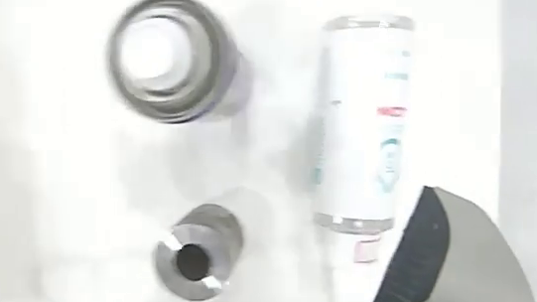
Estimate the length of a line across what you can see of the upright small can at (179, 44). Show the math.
Actual size ≈ 4.3 cm
Opposite edges: (143, 116), (200, 3)
Size in the image = √((200 − 143)² + (116 − 3)²) = 127 px
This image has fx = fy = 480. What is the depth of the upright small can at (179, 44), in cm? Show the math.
Depth = focal length × actual size / size in the image = 480 × 4.3 / 127 = 16.3 cm
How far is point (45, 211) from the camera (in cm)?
28.6
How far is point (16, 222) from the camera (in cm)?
29.1
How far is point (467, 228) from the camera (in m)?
0.09
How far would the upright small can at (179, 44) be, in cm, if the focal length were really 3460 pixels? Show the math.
Depth = focal length × actual size / size in the image = 3460 × 4.3 / 127 = 117.1 cm
